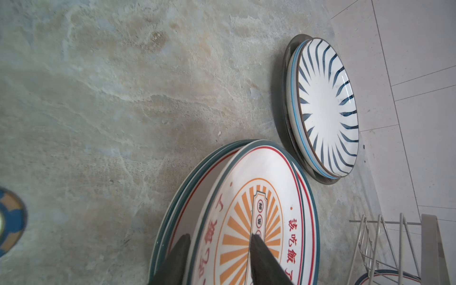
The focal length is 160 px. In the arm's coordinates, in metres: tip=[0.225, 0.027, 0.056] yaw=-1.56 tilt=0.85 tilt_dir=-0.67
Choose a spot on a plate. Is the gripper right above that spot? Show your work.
Plate: at (254, 202)
Spot straight below the gripper: (206, 231)
Offset right in the image ~ 0.058 m
Offset up in the image ~ 0.011 m
Image right, in the arm's axes = (cos(yaw), sin(yaw)) = (cos(-1.56), sin(-1.56)) = (0.011, -1.000)
Image up, in the arm's axes = (-sin(yaw), cos(yaw)) = (1.000, 0.011)
Move = offset right * image right + offset up * image up = 0.058 * (0.011, -1.000) + 0.011 * (1.000, 0.011) = (0.012, -0.058) m
New position = tip + move = (0.225, 0.027) + (0.012, -0.058) = (0.237, -0.031) m
Distance to move = sqrt(0.012**2 + (-0.058)**2) = 0.059 m
Lined up (within 0.02 m)? 0.059 >= 0.02, so no
